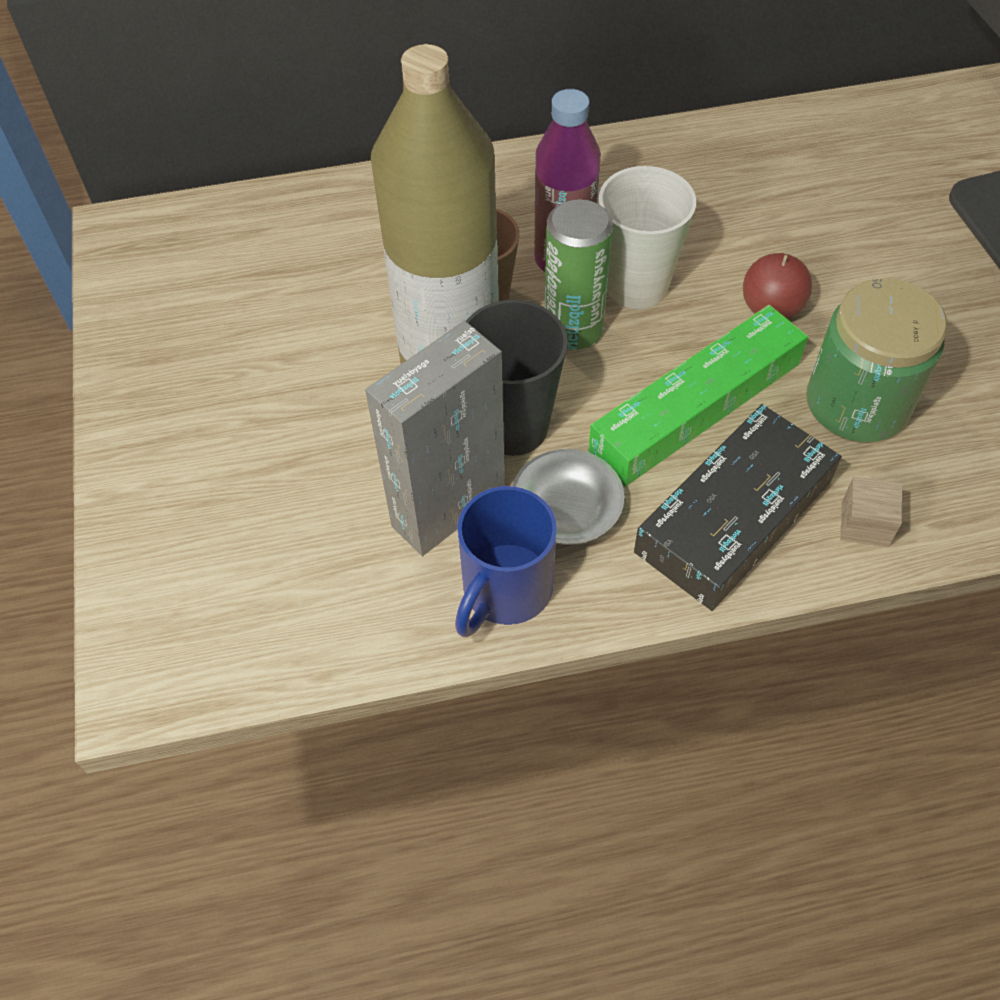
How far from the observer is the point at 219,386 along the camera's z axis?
97.3 centimetres

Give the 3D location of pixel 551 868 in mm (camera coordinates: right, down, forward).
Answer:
(75, 536, 1611)

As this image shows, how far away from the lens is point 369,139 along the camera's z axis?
4.083 feet

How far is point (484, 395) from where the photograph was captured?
780mm

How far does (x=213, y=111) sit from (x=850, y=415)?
734 millimetres

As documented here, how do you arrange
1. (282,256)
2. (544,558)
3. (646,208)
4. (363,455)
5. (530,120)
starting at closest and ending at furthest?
(544,558), (363,455), (646,208), (282,256), (530,120)

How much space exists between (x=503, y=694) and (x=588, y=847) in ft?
0.89

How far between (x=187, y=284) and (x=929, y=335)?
655mm

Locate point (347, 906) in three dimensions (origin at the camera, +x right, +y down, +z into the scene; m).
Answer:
(-0.219, 0.583, 1.587)

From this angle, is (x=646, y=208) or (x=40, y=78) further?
(x=40, y=78)

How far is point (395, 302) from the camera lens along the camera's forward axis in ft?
2.89

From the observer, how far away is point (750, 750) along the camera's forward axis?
66.96 inches

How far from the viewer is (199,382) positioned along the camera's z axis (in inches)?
38.41

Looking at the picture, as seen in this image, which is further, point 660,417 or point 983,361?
point 983,361

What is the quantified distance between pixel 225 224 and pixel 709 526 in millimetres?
568

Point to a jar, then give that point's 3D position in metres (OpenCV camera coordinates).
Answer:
[876,359], at (0.287, -0.107, 0.844)

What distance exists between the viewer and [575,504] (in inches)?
35.30

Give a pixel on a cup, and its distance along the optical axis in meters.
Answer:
[525,358], 0.914 meters

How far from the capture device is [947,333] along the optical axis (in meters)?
0.99
